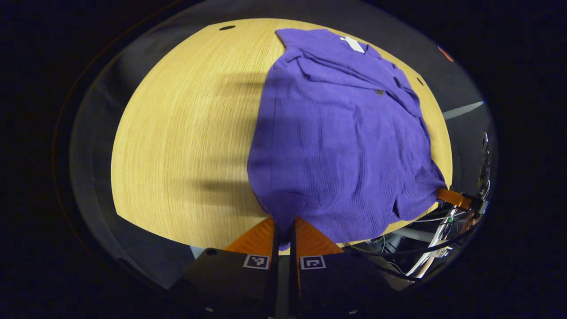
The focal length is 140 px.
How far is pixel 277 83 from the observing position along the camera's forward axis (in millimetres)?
186

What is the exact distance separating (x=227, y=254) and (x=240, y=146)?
141 millimetres

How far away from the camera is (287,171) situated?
17.1 centimetres

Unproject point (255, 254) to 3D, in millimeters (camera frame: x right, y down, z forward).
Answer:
(-18, 70, 77)

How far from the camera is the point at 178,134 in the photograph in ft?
0.538

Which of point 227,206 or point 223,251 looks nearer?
point 223,251

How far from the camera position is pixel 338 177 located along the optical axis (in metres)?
0.174

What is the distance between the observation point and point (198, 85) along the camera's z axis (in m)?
0.173

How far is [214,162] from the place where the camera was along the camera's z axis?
169 mm

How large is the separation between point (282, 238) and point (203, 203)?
115 millimetres

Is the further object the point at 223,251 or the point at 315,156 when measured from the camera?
the point at 315,156

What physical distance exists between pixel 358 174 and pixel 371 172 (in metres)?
0.029

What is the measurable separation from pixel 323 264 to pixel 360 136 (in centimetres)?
19.7

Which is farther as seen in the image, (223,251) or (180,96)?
(180,96)

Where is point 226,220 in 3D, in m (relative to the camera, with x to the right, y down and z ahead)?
(-0.074, 0.086, 0.162)

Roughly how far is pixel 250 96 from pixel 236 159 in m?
0.107

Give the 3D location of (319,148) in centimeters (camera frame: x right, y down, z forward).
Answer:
(4.8, -2.3, 17.9)

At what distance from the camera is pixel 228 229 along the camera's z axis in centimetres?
16.1

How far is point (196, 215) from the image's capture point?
15.7 cm

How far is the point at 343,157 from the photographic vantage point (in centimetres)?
18.1

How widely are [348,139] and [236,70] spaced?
0.734 feet
